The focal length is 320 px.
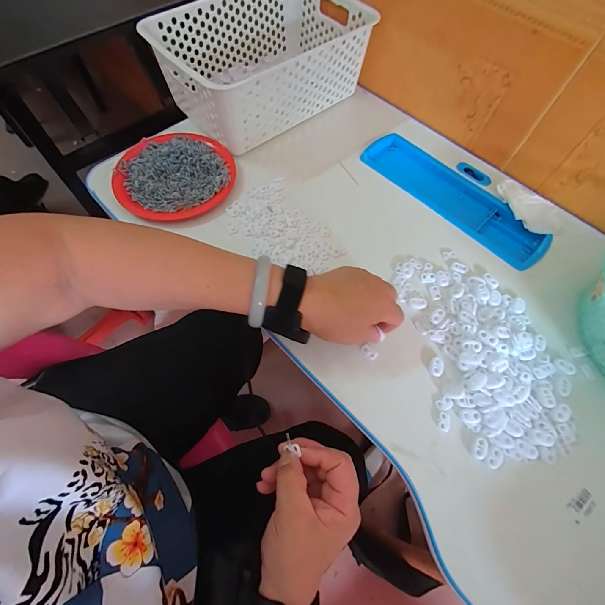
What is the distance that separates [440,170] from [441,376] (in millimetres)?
331

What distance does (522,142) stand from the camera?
1.487ft

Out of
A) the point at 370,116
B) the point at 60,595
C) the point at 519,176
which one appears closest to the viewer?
the point at 60,595

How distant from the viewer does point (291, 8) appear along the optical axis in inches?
22.09

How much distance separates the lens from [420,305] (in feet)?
1.280

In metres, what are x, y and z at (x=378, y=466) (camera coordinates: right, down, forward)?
(0.209, 0.447, 0.878)

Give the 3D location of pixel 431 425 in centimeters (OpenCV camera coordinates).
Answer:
(13.5, 12.9, 33.5)

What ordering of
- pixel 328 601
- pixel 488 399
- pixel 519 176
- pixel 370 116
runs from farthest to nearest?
pixel 328 601
pixel 370 116
pixel 519 176
pixel 488 399

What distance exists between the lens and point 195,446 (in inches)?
20.89

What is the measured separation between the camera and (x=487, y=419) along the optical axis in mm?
329

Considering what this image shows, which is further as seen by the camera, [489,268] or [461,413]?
[489,268]

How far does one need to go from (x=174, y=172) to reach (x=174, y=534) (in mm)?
454

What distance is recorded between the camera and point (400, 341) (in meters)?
0.374

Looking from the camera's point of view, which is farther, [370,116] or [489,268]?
[370,116]

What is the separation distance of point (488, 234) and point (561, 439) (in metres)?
0.270

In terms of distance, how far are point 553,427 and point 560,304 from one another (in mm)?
155

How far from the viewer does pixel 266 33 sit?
57.2 centimetres

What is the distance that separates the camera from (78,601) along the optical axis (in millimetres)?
192

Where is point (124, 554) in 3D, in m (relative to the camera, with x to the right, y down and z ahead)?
(-0.132, 0.188, 0.239)

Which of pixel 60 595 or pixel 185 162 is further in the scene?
pixel 185 162

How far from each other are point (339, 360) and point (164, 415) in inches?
12.14

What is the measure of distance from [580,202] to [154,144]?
2.012 ft

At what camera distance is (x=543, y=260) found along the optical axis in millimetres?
426
